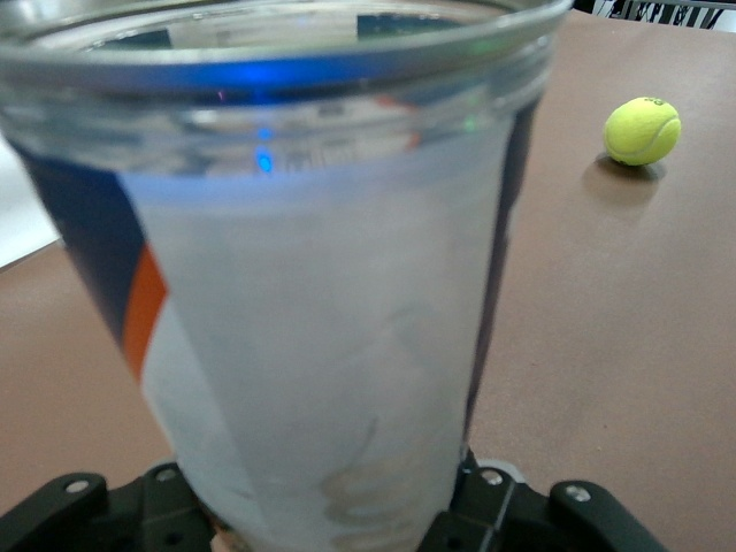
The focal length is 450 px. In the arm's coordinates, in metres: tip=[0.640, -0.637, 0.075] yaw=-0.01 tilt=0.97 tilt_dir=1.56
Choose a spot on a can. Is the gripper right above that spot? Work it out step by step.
Can: pixel (323, 299)
Where the gripper would land: (353, 529)
Offset right in the picture ~ 0.004 m
Offset up in the picture ~ -0.036 m (as if seen from straight overhead; perspective puts the point's pixel above the landing spot)
Picture right, in the arm's axes = (cos(yaw), sin(yaw)) = (cos(-0.01), sin(-0.01)) = (1.000, -0.010)
Picture up, in the arm's axes = (-sin(yaw), cos(yaw)) = (0.010, 1.000)
Move = offset right * picture right + offset up * picture up = 0.004 * (1.000, -0.010) + (-0.036) * (0.010, 1.000) = (0.004, -0.036) m
Target = tip + move = (0.640, -0.637) + (0.004, -0.036) = (0.644, -0.673) m
Length of the move = sqrt(0.004**2 + (-0.036)**2) = 0.036 m
Lined up (within 0.02 m)? 0.036 >= 0.02, so no
